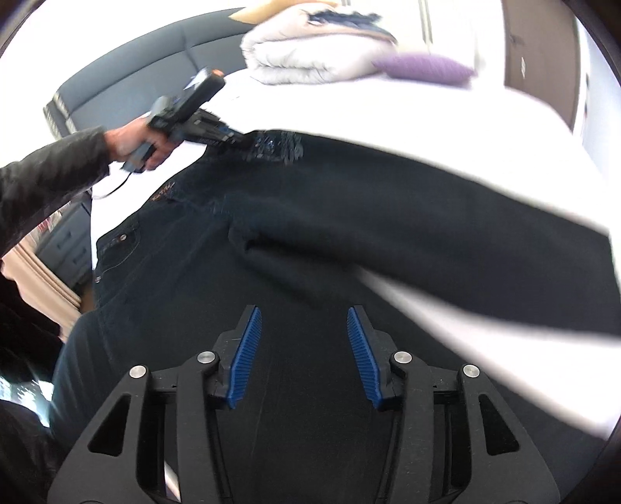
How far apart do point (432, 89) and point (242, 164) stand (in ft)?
2.172

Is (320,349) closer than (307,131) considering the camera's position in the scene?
Yes

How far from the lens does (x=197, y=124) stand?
23.3 centimetres

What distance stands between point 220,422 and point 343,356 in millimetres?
115

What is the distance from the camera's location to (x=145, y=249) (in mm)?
301

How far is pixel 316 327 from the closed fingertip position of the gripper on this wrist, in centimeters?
6.0

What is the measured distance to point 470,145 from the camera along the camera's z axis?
1.040ft

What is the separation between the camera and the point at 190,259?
0.265 m

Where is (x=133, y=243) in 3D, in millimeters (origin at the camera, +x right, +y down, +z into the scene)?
(-275, -11, 319)

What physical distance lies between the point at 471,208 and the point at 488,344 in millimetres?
136

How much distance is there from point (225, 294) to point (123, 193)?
60.9 centimetres

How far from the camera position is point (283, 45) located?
0.760 m

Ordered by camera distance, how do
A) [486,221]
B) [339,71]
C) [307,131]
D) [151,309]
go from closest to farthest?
[486,221] < [151,309] < [307,131] < [339,71]

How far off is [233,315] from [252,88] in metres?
1.224

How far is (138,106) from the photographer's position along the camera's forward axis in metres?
0.970

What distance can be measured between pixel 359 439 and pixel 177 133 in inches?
13.28

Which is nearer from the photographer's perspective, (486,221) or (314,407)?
(314,407)

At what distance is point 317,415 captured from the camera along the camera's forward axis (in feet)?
0.459

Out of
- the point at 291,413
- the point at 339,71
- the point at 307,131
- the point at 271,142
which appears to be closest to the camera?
the point at 291,413

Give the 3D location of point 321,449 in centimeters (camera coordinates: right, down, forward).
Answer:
(1.3, 13.7, 12.3)

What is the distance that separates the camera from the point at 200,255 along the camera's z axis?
0.264m

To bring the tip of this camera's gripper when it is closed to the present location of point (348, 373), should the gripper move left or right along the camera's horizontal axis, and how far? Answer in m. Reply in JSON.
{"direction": "right", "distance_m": 0.031}

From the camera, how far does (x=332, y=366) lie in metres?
0.161

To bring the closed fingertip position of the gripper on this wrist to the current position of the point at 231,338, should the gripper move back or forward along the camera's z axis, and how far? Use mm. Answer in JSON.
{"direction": "back", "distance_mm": 40}

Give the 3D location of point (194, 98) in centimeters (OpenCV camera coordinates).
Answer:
(-11.9, -16.6, 20.3)

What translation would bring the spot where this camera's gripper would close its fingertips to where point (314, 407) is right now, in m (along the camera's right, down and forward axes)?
(0.006, 0.075, 0.015)

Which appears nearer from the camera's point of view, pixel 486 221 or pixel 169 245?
pixel 486 221
